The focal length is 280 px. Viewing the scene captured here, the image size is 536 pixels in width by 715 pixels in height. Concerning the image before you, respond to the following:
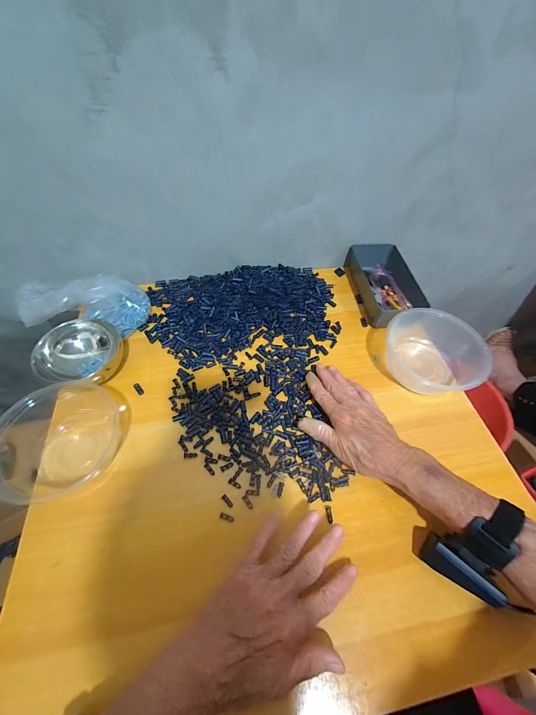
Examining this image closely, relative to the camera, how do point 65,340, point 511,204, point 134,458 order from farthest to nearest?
point 511,204
point 65,340
point 134,458

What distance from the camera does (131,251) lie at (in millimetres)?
469

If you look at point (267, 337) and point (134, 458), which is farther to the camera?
point (267, 337)

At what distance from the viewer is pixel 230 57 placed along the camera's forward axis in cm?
31.5

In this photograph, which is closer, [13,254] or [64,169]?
[64,169]

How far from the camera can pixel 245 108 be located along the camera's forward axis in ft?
1.167

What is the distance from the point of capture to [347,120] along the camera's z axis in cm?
38.8

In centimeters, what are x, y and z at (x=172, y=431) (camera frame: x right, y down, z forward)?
(-12.8, 9.9, 37.6)

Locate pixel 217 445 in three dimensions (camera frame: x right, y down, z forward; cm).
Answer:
(-6.7, 11.6, 36.9)

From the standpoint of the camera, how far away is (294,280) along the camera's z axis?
1.761 ft

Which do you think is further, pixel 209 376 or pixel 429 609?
pixel 209 376

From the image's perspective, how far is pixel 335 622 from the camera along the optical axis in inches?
10.97

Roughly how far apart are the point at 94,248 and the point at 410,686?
2.142 feet

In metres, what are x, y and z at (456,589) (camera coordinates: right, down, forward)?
(0.195, 0.241, 0.291)

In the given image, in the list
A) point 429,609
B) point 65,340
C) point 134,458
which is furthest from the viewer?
point 65,340

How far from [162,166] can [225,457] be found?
399 millimetres

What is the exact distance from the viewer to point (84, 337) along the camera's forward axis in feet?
1.346

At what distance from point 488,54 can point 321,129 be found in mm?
212

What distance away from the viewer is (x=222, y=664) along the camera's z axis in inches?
8.88

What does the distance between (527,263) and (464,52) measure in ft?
1.798

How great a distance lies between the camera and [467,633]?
0.879 ft

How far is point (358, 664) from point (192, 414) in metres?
0.309

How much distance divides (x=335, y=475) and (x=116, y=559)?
0.258 metres
